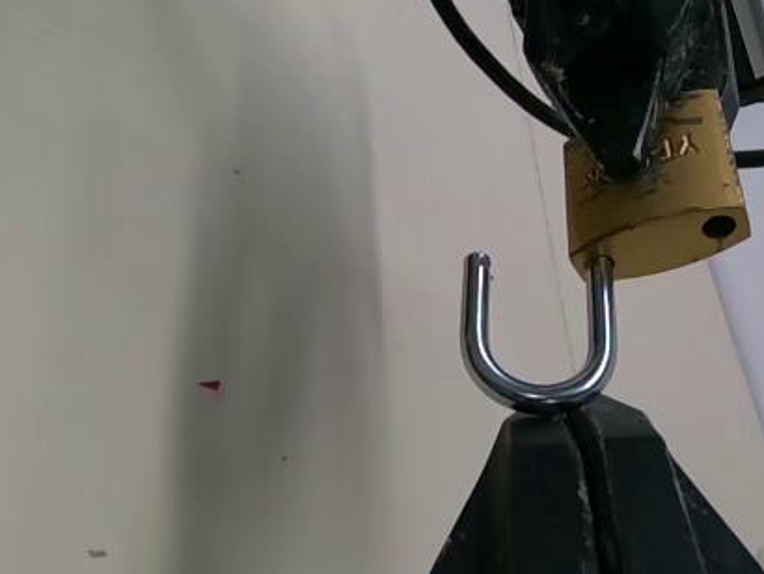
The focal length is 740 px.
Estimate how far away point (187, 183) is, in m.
0.231
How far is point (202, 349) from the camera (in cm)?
20.8
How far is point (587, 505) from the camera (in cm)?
7.0
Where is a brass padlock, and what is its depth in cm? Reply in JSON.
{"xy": [677, 215], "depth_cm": 10.0}
